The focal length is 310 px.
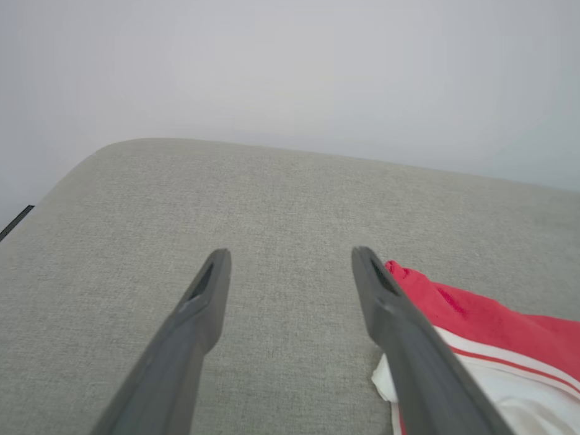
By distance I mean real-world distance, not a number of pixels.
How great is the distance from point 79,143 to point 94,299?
1.662 feet

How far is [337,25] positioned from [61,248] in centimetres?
46.9

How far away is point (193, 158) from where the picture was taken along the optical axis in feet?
1.292

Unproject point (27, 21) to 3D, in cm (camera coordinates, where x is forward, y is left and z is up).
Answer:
(45.0, 41.7, 31.1)

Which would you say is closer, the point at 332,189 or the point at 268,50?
the point at 332,189

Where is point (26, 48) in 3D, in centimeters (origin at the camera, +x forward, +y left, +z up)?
(47.8, 44.0, 28.2)

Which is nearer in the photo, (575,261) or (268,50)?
(575,261)

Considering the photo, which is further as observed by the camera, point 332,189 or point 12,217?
point 12,217

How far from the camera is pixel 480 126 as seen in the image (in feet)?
1.838

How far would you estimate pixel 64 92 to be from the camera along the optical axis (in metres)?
0.532

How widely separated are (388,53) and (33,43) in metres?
0.585

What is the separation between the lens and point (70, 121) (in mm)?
568

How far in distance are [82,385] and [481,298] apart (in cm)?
29.0

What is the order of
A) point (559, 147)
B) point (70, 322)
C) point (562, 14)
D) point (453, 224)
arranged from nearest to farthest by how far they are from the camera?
point (70, 322) → point (453, 224) → point (562, 14) → point (559, 147)

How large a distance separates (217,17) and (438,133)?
0.438 metres

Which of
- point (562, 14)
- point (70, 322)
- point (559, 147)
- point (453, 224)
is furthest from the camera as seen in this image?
point (559, 147)

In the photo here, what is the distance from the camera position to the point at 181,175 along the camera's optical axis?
0.366 metres

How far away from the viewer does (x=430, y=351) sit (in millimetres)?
63

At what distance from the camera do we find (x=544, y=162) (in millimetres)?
609

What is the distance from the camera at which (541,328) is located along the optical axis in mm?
226

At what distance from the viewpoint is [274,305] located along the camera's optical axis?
23.6 centimetres

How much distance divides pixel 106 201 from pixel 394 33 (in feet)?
1.553

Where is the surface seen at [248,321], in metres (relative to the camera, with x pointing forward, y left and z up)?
(0.225, 0.031, -0.076)
